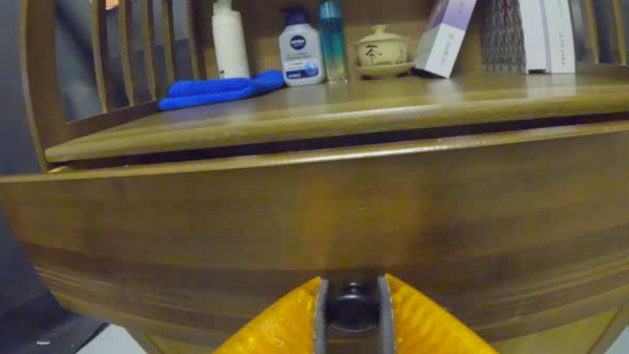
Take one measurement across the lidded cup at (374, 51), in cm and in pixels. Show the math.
True span ≈ 7.4 cm
Opposite edges: (354, 53), (408, 49)
Span in the image = √((408 - 354)² + (53 - 49)²) = 54 px
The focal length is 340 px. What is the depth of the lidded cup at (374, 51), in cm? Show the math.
Distance = focal length × true span / span in the image = 340 × 7.4 / 54 = 46.6 cm
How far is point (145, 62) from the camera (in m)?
0.367
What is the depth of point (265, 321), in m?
0.101
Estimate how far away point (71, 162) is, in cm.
19.8
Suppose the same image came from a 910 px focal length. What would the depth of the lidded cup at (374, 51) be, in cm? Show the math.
Distance = focal length × true span / span in the image = 910 × 7.4 / 54 = 124.7 cm
